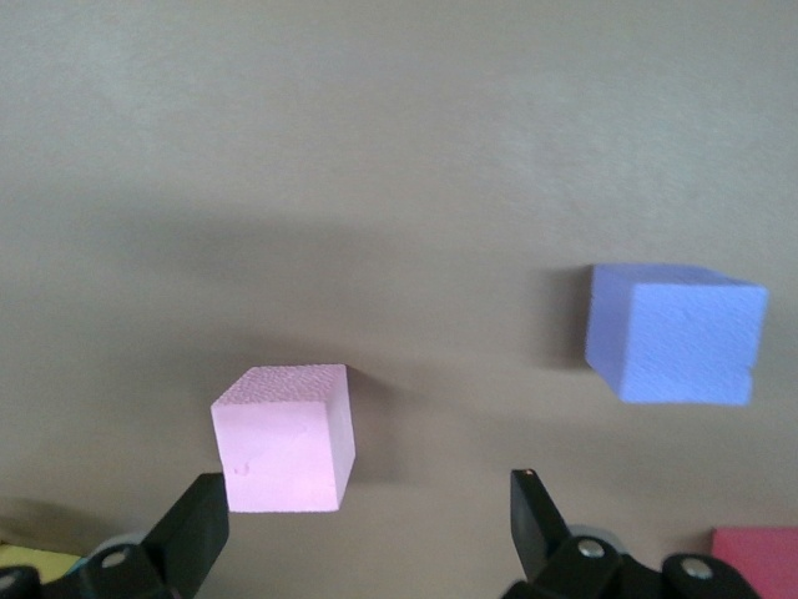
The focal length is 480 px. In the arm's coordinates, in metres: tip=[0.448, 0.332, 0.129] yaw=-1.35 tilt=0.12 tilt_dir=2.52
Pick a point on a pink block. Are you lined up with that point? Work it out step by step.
Pink block: pixel (283, 418)
Spot straight below the gripper: (402, 355)
Error right in the picture ≈ -0.055 m
Error up in the picture ≈ -0.014 m
Picture right, in the arm's axes = (cos(yaw), sin(yaw)) = (cos(-1.35), sin(-1.35)) = (0.219, -0.976)
Picture up, in the arm's axes = (-sin(yaw), cos(yaw)) = (0.976, 0.219)
Move = error right × picture right + error up × picture up = -0.055 × (0.219, -0.976) + (-0.014) × (0.976, 0.219) = (-0.026, 0.051) m
New position = tip + move = (0.448, 0.332) + (-0.026, 0.051) = (0.422, 0.383) m
Length of the move = √((-0.026)² + 0.051²) = 0.057 m
Lined up (within 0.02 m)? 0.057 ≥ 0.02, so no
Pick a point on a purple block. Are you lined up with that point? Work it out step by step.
Purple block: pixel (675, 330)
Spot straight below the gripper: (402, 355)
Error right in the picture ≈ 0.133 m
Error up in the picture ≈ 0.033 m
Picture right, in the arm's axes = (cos(yaw), sin(yaw)) = (cos(-1.35), sin(-1.35)) = (0.219, -0.976)
Picture up, in the arm's axes = (-sin(yaw), cos(yaw)) = (0.976, 0.219)
Move = error right × picture right + error up × picture up = 0.133 × (0.219, -0.976) + 0.033 × (0.976, 0.219) = (0.061, -0.123) m
New position = tip + move = (0.448, 0.332) + (0.061, -0.123) = (0.509, 0.209) m
Length of the move = √(0.061² + (-0.123)²) = 0.137 m
Lined up (within 0.02 m)? 0.137 ≥ 0.02, so no
